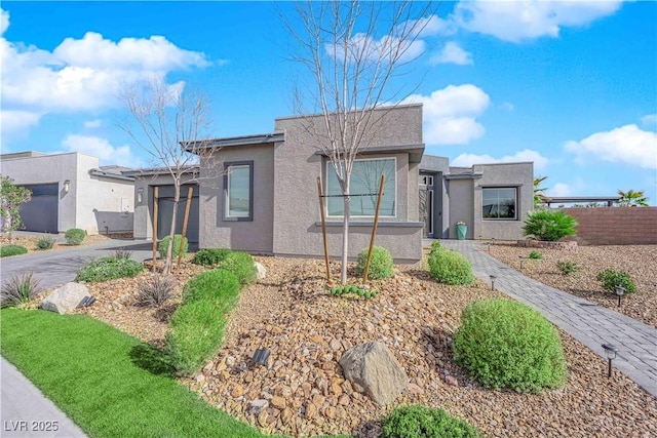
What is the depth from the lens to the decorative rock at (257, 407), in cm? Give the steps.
Edges: (249, 406), (268, 406)
Actual span across the line of sight ≈ 19.6 cm
Span in the image = 268 - 249 = 19 px
Focal length ≈ 300 px
Distance = focal length × actual span / span in the image = 300 × 19.6 / 19 = 309.5 cm
